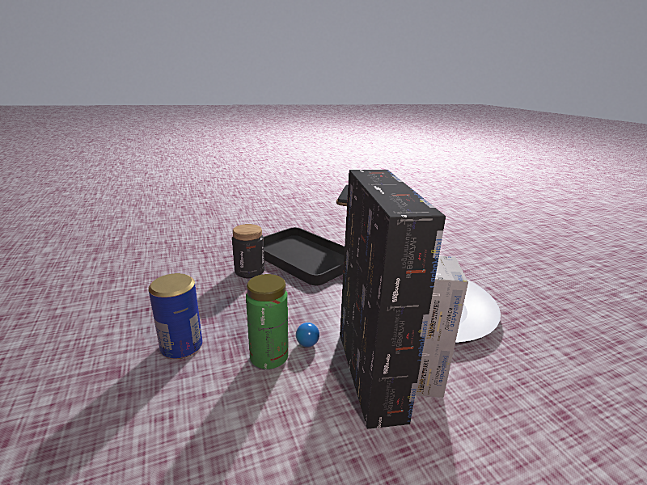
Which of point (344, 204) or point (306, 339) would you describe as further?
point (344, 204)

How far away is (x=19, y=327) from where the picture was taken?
65.5cm

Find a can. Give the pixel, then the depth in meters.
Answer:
[175,315], 0.559 meters

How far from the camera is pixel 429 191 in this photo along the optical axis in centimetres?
147.7

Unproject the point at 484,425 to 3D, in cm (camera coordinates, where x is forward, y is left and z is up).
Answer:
(49.8, -21.2, -24.1)

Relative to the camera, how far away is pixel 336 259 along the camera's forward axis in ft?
3.007

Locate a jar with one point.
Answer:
(267,321)

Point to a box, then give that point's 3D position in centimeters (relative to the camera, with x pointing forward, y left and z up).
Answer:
(386, 291), at (40.2, -6.8, -5.2)

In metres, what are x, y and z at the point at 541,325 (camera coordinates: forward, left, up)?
(0.703, -0.405, -0.154)

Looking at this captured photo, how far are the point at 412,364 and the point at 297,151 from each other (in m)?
1.828

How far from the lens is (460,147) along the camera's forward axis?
2400 millimetres

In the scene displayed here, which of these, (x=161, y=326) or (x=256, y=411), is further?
(x=161, y=326)

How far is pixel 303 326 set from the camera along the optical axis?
618 mm

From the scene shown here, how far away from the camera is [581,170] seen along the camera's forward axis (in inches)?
74.23

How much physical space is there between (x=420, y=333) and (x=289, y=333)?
0.289 meters

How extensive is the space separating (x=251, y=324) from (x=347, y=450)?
20.8cm

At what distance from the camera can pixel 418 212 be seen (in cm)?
38.2

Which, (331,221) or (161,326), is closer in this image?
(161,326)

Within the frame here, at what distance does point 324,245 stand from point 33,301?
625 mm

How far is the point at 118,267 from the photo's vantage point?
2.812 feet
